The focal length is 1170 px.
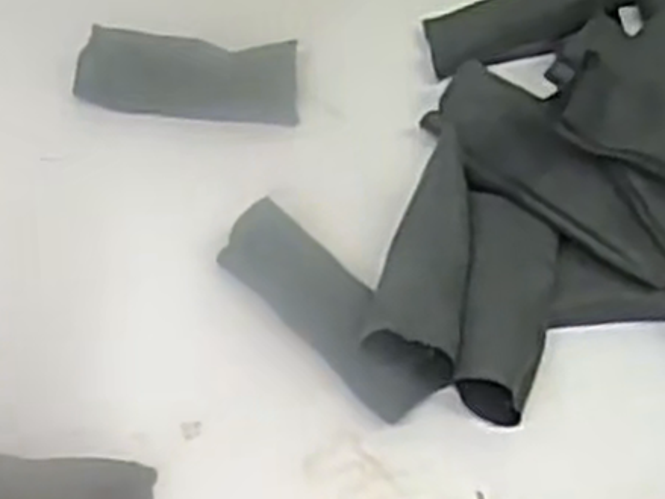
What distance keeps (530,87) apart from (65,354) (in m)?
0.238

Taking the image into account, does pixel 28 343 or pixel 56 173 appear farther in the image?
pixel 56 173

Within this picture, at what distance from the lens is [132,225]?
0.509 metres

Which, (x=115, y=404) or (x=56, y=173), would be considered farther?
(x=56, y=173)

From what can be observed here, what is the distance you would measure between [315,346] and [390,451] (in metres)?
0.052

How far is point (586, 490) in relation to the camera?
17.79 inches

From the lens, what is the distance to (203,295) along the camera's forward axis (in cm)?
48.9

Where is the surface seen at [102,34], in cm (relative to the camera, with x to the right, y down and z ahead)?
(-10.7, -10.0, 54.6)

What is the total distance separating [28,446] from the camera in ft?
1.446

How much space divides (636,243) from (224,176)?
0.585 ft

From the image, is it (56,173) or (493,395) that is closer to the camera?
(493,395)

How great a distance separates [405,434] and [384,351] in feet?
0.118

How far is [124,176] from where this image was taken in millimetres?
524

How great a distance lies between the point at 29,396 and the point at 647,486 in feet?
0.802

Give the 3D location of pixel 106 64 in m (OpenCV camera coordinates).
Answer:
(-0.106, -0.086, 0.547)

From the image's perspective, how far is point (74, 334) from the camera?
1.568ft

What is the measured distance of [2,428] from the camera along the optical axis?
446mm

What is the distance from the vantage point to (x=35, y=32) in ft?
1.931

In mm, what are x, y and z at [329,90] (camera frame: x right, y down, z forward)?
(-2, -76, 573)

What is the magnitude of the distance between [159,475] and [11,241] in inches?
5.23

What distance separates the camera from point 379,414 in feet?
1.494
